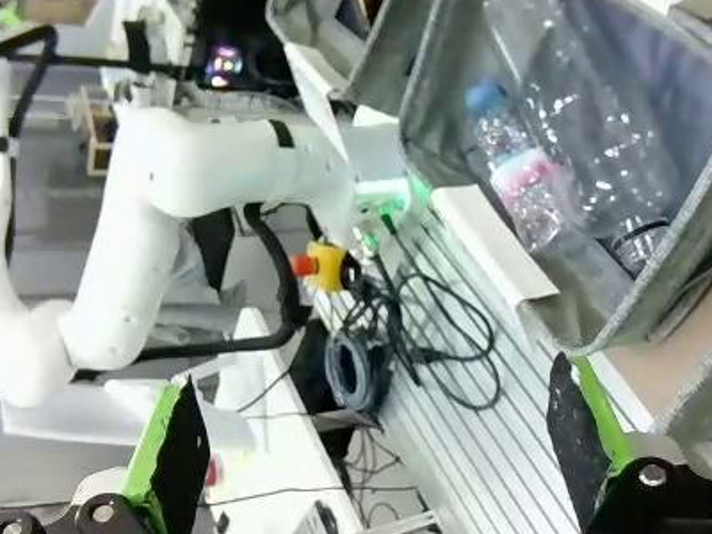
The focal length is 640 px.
What distance is the surface at (175,143) from the camera at?
1) 735 mm
2) 495 mm
3) 334 mm
4) 225 mm
Answer: 1
What distance is the surface at (246,2) from the camera at?
1) 1349 mm
2) 1931 mm
3) 943 mm
Answer: 2
How far is the surface at (34,465) from where the picture was taken?
1) 1450 mm
2) 2816 mm
3) 5470 mm
Answer: 2
Checking: how far is the surface at (255,531) from my camera right now?
1) 1170 mm
2) 397 mm
3) 682 mm
Answer: 1
how far away is the surface at (175,143) from the surface at (246,2)
1) 606 mm
2) 917 mm
3) 400 mm
4) 1388 mm
Answer: 4
